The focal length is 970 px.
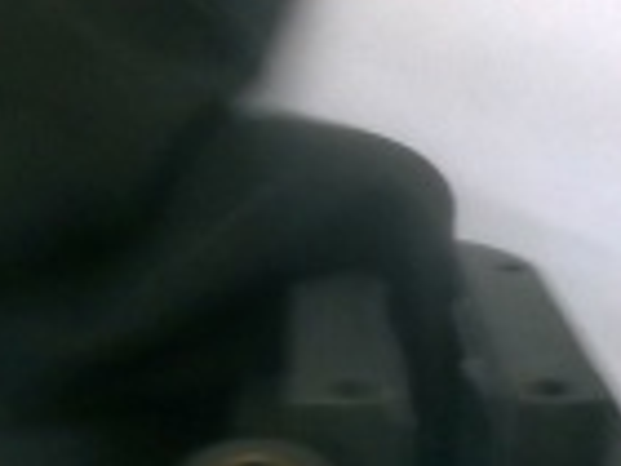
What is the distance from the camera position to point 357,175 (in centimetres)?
11.2

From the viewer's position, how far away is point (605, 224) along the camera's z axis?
0.479ft

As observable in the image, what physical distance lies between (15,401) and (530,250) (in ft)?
0.247

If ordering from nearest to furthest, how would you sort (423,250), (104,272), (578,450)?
(578,450) < (423,250) < (104,272)

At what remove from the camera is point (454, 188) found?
14.8cm

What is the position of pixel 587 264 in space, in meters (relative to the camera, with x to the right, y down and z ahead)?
(0.041, 0.005, 0.142)

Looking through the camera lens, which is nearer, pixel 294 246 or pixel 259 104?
pixel 294 246

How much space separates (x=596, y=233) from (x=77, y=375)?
7.9 cm

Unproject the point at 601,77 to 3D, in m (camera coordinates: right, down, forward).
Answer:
(0.048, -0.026, 0.160)

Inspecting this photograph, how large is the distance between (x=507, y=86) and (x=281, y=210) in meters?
0.064

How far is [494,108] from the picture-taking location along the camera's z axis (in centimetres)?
15.6

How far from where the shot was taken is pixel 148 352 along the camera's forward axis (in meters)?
0.114

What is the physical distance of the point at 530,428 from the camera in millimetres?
76

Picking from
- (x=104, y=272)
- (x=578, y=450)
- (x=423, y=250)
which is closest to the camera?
(x=578, y=450)

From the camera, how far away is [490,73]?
15.9 cm

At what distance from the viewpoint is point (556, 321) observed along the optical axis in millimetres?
87

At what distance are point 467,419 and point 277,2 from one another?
9.3 centimetres

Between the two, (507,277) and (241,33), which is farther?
(241,33)

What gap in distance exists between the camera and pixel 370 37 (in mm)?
162

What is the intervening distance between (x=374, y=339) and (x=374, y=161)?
3.4 centimetres

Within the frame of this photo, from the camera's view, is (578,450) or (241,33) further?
(241,33)

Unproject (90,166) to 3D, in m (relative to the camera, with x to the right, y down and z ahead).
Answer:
(-0.031, -0.009, 0.137)

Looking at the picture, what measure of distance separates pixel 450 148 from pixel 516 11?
0.032 meters
